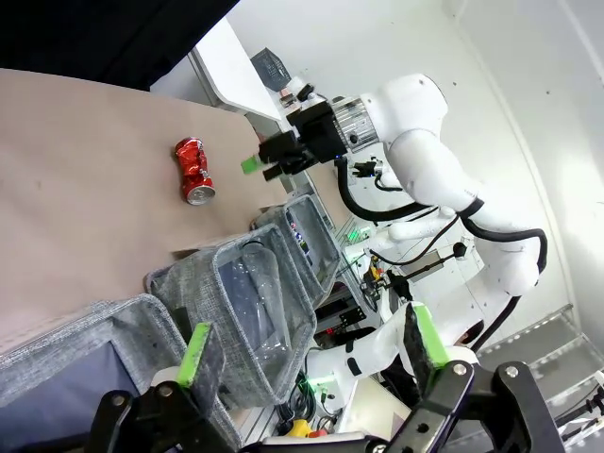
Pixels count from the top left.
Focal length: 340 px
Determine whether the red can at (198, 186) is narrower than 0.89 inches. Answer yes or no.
no
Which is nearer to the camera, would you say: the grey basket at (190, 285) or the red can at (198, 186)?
the grey basket
